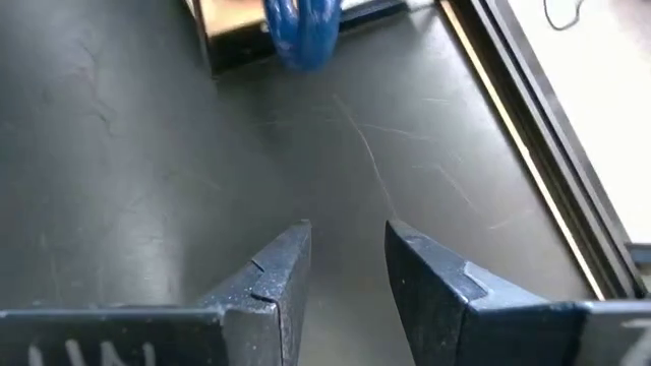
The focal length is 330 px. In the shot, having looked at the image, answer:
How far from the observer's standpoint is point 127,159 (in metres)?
0.195

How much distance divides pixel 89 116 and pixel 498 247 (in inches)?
11.28

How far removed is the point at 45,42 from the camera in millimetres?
195

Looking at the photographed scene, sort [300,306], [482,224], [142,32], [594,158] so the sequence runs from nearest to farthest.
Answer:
[300,306]
[142,32]
[482,224]
[594,158]

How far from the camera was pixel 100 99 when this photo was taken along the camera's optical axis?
7.75 inches

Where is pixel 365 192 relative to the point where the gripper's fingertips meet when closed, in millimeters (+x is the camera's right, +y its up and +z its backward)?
(17, 12, -117)

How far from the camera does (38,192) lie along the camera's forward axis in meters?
0.181

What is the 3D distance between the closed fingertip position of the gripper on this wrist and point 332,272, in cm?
10.9

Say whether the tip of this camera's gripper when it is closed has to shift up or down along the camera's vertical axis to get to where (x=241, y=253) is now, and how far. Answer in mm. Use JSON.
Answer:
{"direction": "down", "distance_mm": 24}

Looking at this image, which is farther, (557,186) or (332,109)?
(557,186)

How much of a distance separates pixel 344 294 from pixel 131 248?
130 millimetres

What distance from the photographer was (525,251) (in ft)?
0.807

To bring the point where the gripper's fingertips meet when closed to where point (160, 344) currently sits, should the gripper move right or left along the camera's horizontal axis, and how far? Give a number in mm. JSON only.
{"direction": "left", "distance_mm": 28}

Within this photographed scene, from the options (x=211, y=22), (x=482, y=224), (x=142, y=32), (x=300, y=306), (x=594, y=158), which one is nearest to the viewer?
(x=300, y=306)

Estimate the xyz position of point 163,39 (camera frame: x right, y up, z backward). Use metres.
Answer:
(-0.105, 0.094, -0.212)

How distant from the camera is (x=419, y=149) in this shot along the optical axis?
241 millimetres

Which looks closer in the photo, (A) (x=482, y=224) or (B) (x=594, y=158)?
(A) (x=482, y=224)

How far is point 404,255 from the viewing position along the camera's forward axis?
0.088m

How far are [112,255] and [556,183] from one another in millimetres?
313

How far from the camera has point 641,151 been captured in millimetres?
1484

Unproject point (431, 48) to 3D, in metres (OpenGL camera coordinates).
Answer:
(0.084, 0.107, -0.260)

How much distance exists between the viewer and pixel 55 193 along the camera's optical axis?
0.601ft

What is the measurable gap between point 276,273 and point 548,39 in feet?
6.058

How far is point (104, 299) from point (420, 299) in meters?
0.180

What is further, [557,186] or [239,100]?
[557,186]

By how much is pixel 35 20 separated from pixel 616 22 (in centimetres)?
220.1

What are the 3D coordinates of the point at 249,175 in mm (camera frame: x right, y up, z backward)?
(-48, 5, -210)
